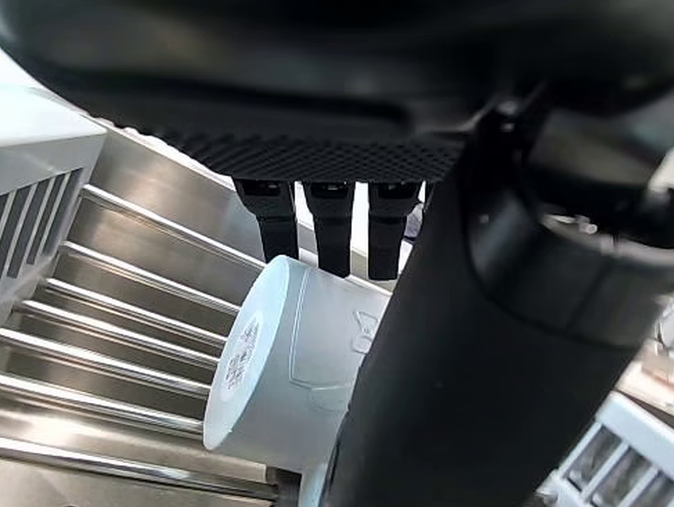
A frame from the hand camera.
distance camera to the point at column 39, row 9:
1.9 inches
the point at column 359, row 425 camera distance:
2.9 inches
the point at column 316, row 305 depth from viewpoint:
4.5 inches
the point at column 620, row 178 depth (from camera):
1.9 inches
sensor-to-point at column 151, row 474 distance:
5.0 inches
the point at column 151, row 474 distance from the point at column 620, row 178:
5.7 inches
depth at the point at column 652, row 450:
9.2 inches
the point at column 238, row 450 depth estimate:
4.2 inches
